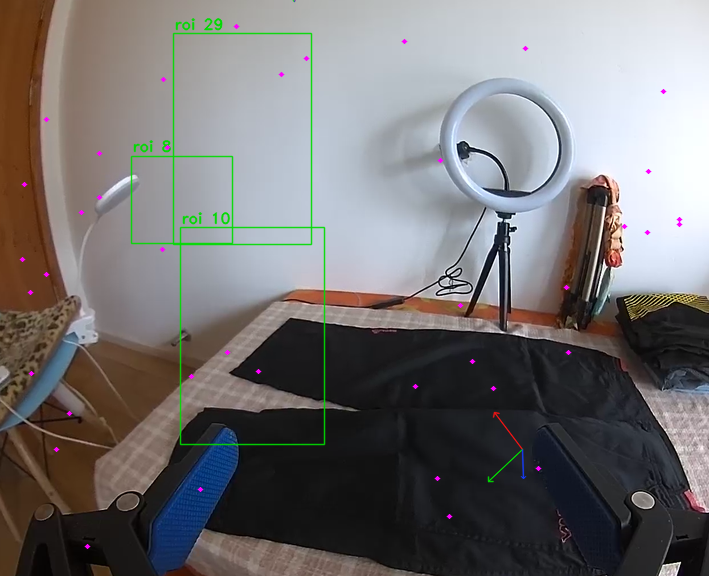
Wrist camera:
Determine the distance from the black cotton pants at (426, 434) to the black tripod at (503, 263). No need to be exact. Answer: 0.39m
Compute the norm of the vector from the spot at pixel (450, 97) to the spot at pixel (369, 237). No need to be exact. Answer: 0.36m
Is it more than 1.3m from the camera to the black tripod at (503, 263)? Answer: no
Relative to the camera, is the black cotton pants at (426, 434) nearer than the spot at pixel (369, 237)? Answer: yes
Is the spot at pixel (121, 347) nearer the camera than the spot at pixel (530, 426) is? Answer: no
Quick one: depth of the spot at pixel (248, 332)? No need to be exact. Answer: 0.69m
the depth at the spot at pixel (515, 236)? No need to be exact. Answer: 0.68m
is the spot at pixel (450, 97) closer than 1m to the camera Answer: yes
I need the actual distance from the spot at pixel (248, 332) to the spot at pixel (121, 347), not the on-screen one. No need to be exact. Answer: 1.11m
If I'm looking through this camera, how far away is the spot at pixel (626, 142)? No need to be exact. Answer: 0.51m
